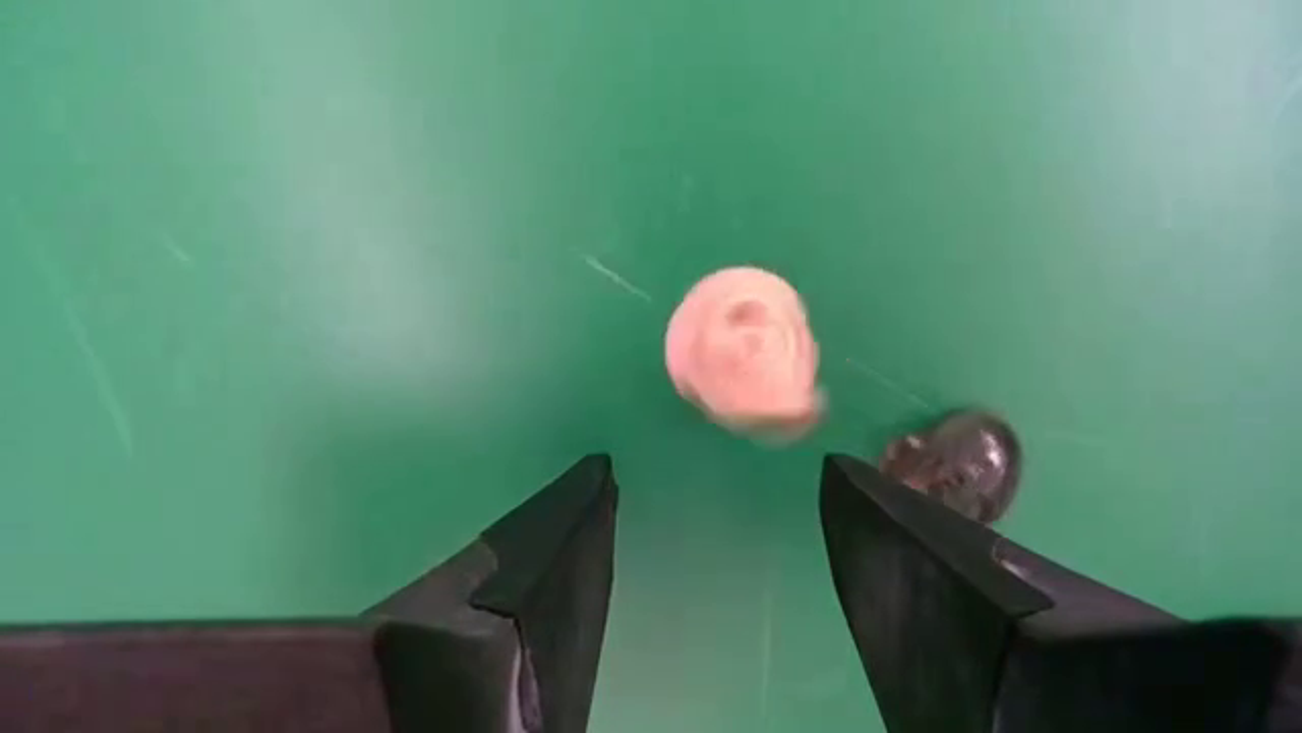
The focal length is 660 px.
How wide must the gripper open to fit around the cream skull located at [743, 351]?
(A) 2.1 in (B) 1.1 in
(B) 1.1 in
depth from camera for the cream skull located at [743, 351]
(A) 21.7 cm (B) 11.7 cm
(B) 11.7 cm
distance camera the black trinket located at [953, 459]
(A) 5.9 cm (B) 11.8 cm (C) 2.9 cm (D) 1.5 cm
(B) 11.8 cm
